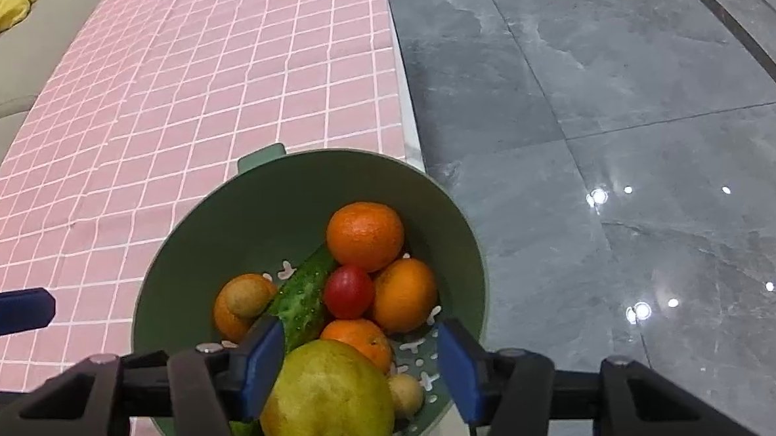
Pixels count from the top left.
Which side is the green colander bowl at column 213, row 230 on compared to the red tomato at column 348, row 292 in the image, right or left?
left

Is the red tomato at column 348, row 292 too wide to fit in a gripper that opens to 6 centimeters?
no

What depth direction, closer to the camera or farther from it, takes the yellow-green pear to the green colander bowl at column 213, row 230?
farther

